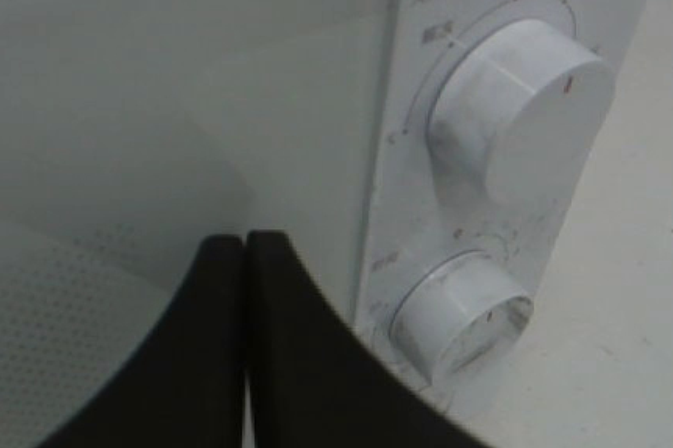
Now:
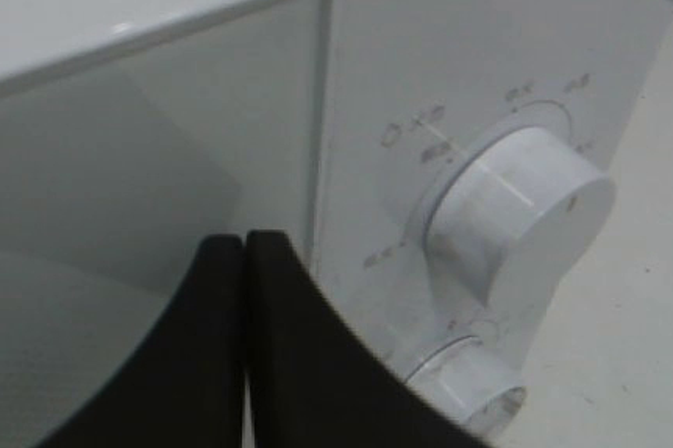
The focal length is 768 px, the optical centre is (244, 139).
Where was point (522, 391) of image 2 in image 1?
[528, 302]
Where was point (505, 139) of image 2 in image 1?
[505, 29]
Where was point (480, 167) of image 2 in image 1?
[479, 56]
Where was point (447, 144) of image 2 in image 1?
[447, 26]
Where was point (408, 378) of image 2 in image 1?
[414, 286]
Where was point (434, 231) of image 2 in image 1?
[435, 120]
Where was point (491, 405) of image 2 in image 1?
[495, 312]
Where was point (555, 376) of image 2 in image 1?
[573, 329]
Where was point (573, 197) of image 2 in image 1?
[570, 79]
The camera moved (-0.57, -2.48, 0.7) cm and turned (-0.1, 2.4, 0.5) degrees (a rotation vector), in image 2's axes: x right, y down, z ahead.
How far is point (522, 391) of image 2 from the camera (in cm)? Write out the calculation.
Match in image 1: (528, 302)
Lens distortion: small
Corrected for the turn = (528, 302) rotated by (0.1, -2.4, -0.5) degrees = (493, 296)
Parallax in y = 296 − 391 = -95 px
Pixels from centre = 296 − 139 = 157 px
Depth = (focal length × move down − pixels from centre × move ahead) ÷ parallax = (768 × (-2.48) − 157 × 0.7) ÷ (-95) = (-1904.64 − 109.9) ÷ (-95) = -2014.54 ÷ (-95) = 21.2 cm
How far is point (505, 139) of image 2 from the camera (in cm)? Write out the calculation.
Match in image 1: (505, 29)
Lens distortion: small
Corrected for the turn = (505, 29) rotated by (0.1, -2.4, -0.5) degrees = (469, 27)
Parallax in y = 27 − 139 = -112 px
Pixels from centre = 27 − 139 = -112 px
Depth = (focal length × move down − pixels from centre × move ahead) ÷ parallax = (768 × (-2.48) − (-112) × 0.7) ÷ (-112) = (-1904.64 − (-78.4)) ÷ (-112) = -1826.24 ÷ (-112) = 16.3 cm
